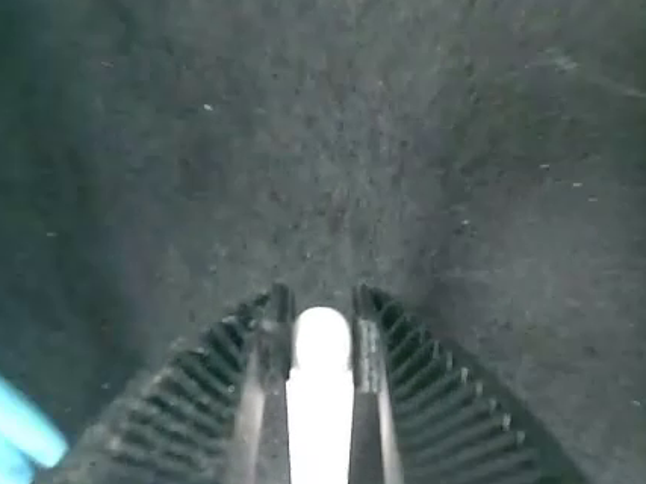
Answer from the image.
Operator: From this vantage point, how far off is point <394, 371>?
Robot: Roughly 10.7 cm
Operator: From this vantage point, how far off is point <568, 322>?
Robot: Roughly 16.3 cm
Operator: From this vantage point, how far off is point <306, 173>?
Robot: Roughly 15.2 cm
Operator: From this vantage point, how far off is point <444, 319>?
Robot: Roughly 16.5 cm
